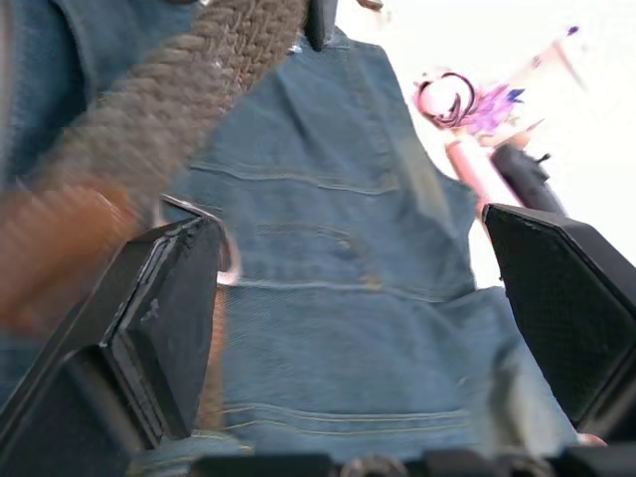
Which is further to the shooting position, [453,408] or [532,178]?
[532,178]

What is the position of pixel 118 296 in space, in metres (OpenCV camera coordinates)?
(-0.032, 0.010, 0.062)

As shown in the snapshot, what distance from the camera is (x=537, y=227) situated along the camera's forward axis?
80mm

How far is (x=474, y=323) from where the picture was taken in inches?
11.39

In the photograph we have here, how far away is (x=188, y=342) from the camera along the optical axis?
7.3 centimetres

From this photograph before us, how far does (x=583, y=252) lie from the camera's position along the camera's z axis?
2.65 inches

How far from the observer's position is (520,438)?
0.823 feet

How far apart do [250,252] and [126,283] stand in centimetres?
12.4

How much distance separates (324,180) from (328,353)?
0.412 feet

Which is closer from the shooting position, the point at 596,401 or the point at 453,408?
the point at 596,401

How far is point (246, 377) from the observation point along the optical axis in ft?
0.52

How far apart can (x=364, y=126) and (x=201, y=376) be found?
309mm

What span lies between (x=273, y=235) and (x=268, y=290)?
32mm

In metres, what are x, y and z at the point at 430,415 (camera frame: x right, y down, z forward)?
(0.062, 0.097, 0.207)

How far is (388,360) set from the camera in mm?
206

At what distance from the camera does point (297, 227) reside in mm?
220

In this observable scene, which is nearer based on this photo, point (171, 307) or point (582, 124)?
point (171, 307)

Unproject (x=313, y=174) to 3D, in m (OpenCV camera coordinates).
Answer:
(-0.002, -0.041, 0.264)

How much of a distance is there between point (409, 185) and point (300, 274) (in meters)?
0.19

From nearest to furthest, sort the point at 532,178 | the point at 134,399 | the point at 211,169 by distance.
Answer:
the point at 134,399, the point at 211,169, the point at 532,178

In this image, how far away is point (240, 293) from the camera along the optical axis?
179mm

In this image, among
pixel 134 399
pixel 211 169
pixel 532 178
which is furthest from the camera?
pixel 532 178
